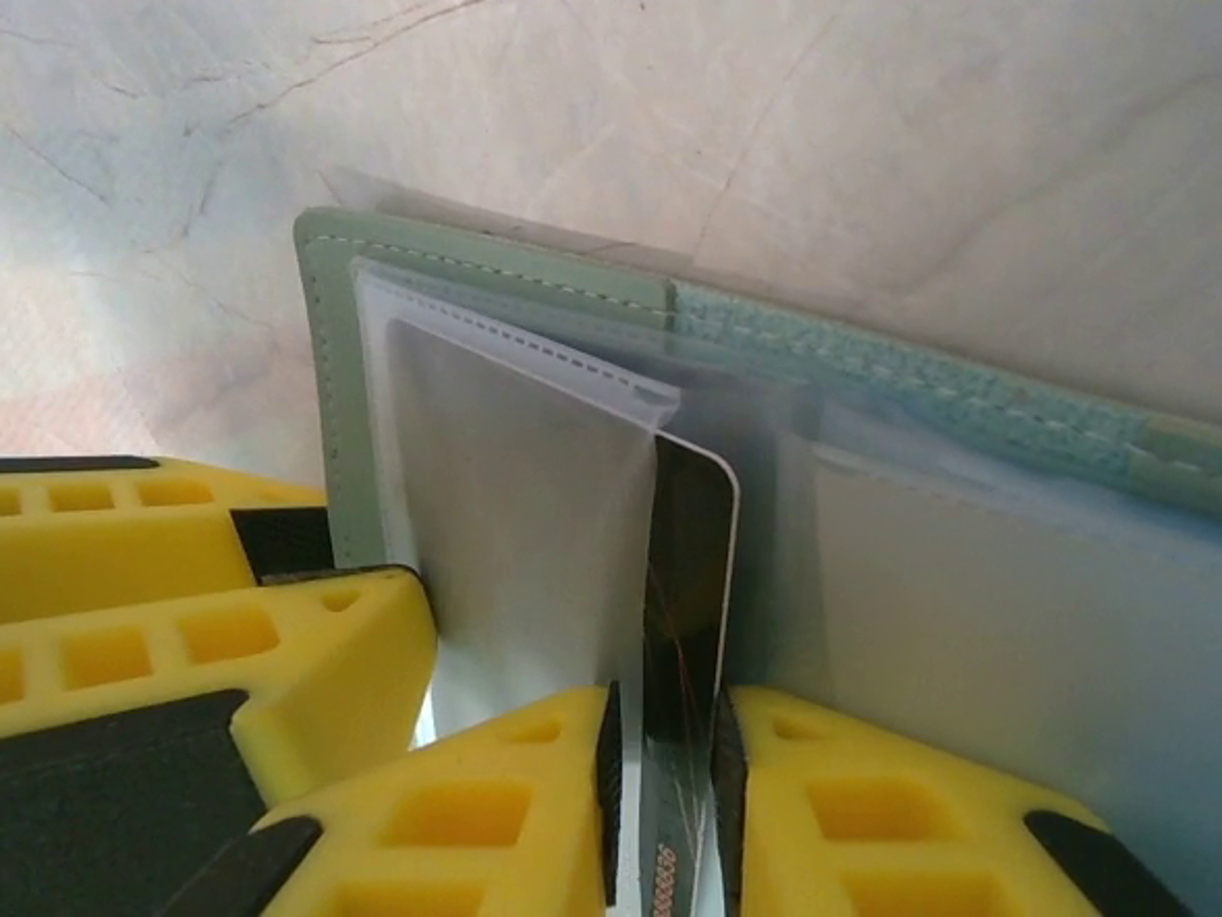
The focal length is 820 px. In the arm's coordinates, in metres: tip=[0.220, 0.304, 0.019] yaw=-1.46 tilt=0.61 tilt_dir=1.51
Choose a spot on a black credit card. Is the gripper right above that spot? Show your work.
Black credit card: at (689, 588)
Going straight down, the gripper lands at: (672, 723)
Gap right in the image ≈ 0.001 m
Gap up in the image ≈ 0.018 m
Image right, in the arm's axes = (cos(yaw), sin(yaw)) = (cos(-1.46), sin(-1.46)) = (0.111, -0.994)
Image up, in the arm's axes = (-sin(yaw), cos(yaw)) = (0.994, 0.111)
Move = gap right · image right + gap up · image up = 0.001 · (0.111, -0.994) + 0.018 · (0.994, 0.111) = (0.018, 0.001) m
Goal = tip + move = (0.220, 0.304) + (0.018, 0.001) = (0.238, 0.305) m
Distance to move = √(0.018² + 0.001²) = 0.018 m
Lined up (within 0.02 m)? 0.018 < 0.02, so yes
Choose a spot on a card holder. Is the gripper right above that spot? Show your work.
Card holder: at (934, 391)
Going straight down, the gripper lands at: (672, 723)
Gap right in the image ≈ 0.023 m
Gap up in the image ≈ 0.043 m
Image right, in the arm's axes = (cos(yaw), sin(yaw)) = (cos(-1.46), sin(-1.46)) = (0.111, -0.994)
Image up, in the arm's axes = (-sin(yaw), cos(yaw)) = (0.994, 0.111)
Move = gap right · image right + gap up · image up = 0.023 · (0.111, -0.994) + 0.043 · (0.994, 0.111) = (0.045, -0.018) m
Goal = tip + move = (0.220, 0.304) + (0.045, -0.018) = (0.265, 0.286) m
Distance to move = √(0.045² + (-0.018)²) = 0.048 m
Lined up (within 0.02 m)? 0.048 ≥ 0.02, so no
